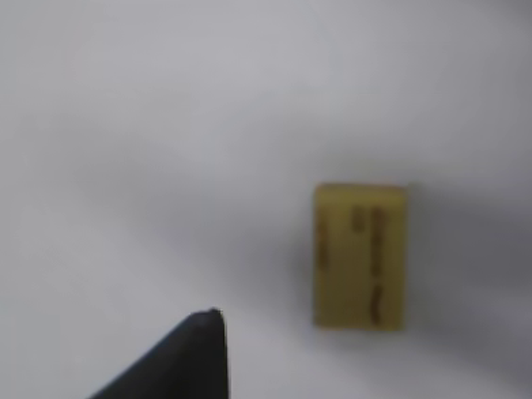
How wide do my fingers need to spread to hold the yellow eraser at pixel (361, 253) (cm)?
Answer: 2.0 cm
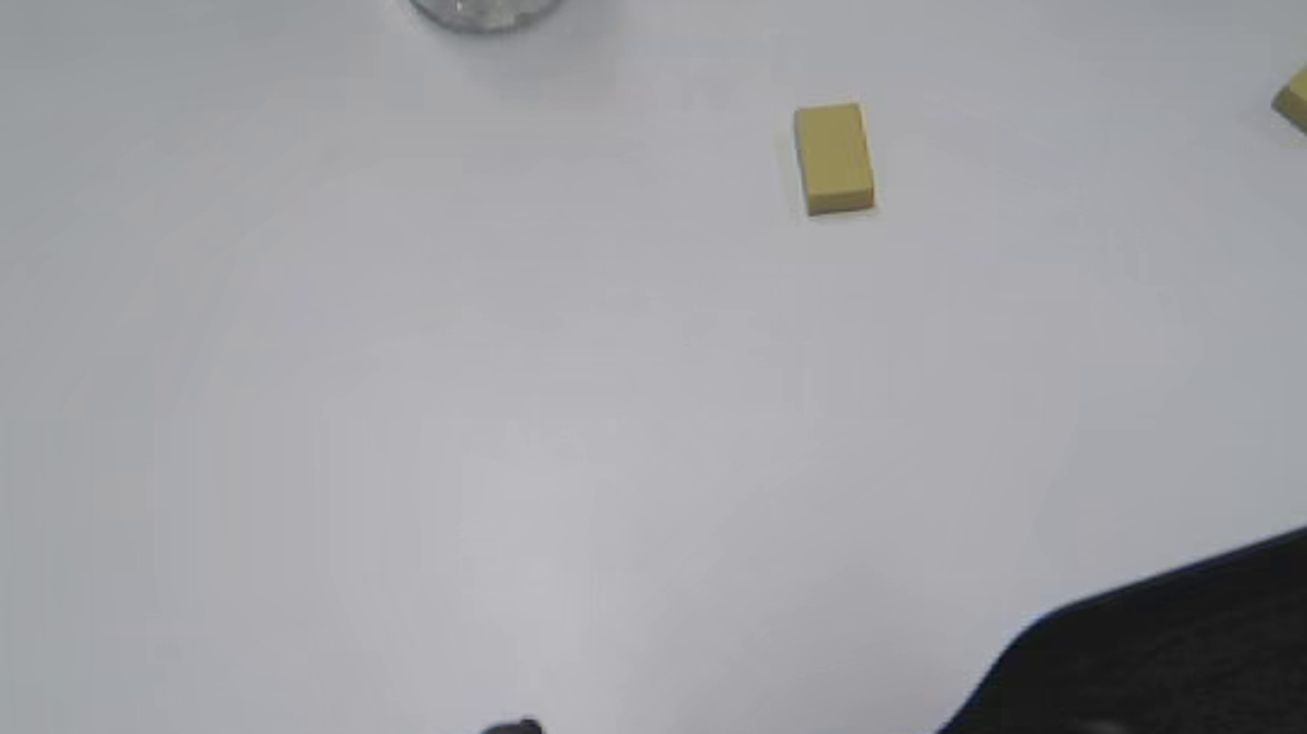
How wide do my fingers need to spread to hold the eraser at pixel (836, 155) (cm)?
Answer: 2.2 cm
